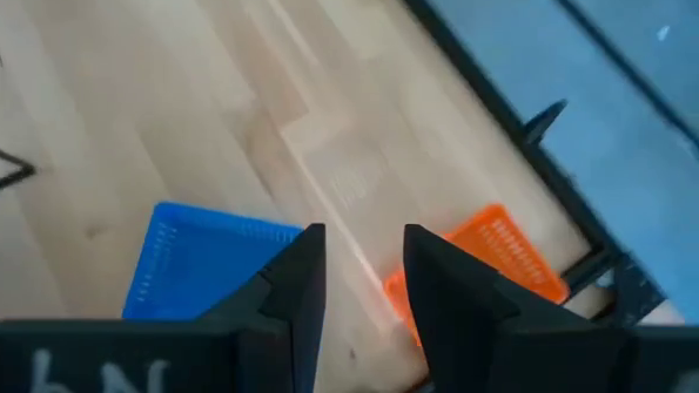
Suppose the orange basket located at (489, 236) gets flicked horizontally so it leaves the picture as soon as possible. Does it go left or right? Right
When the orange basket located at (489, 236) is dragged toward the photo's centre, which side of it leads, left or right? Left
